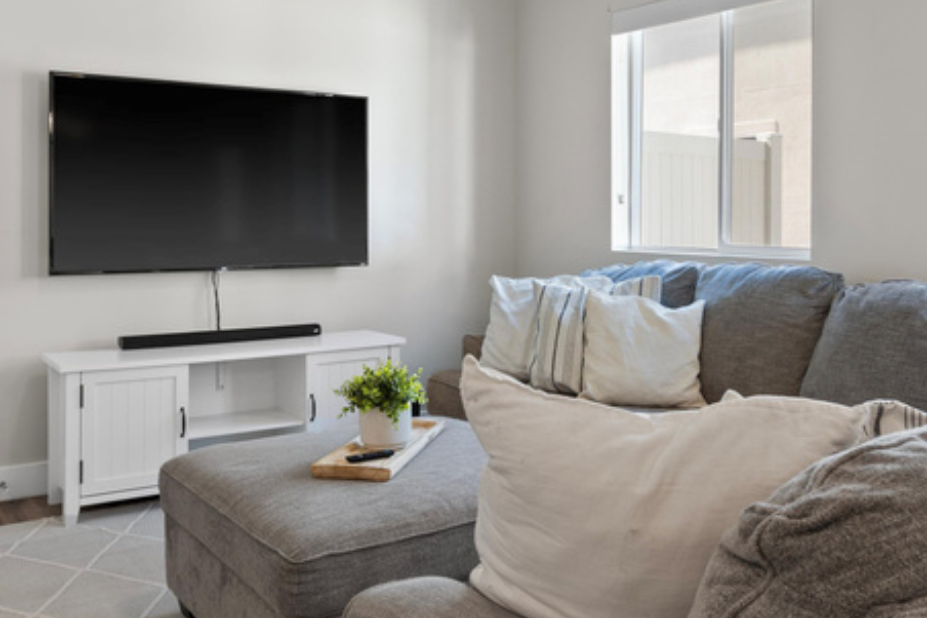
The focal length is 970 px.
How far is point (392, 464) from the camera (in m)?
2.383
